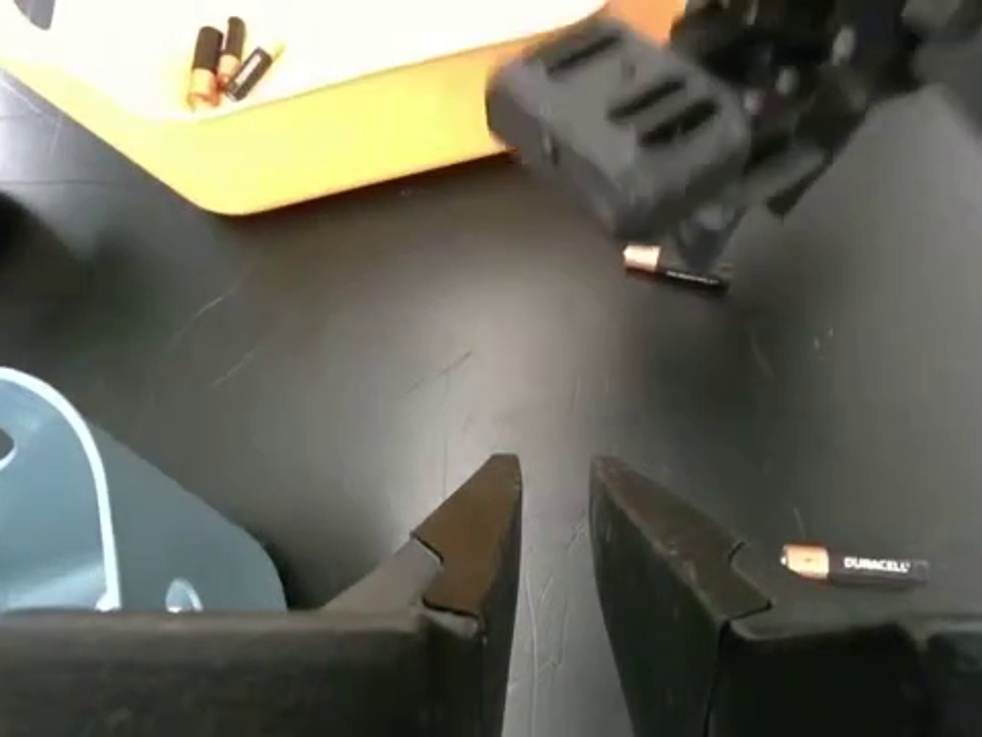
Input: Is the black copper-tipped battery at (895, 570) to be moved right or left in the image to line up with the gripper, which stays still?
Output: left
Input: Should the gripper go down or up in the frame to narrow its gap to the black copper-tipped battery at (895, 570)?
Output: down
